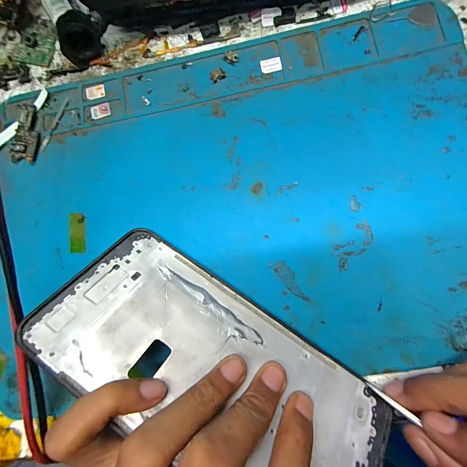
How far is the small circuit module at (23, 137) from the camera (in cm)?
16.5
